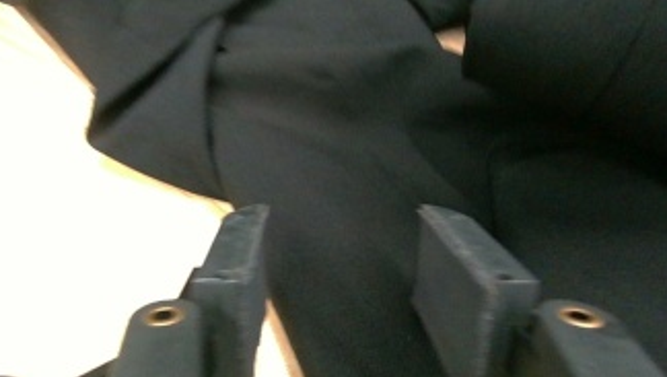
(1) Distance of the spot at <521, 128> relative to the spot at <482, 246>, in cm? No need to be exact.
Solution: 11 cm
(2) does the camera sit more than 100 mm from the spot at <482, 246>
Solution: nope
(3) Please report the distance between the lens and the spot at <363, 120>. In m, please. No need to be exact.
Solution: 0.18 m
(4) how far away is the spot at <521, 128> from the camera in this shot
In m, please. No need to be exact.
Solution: 0.18 m
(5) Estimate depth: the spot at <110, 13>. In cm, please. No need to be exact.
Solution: 20 cm
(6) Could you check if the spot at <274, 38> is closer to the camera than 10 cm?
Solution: nope
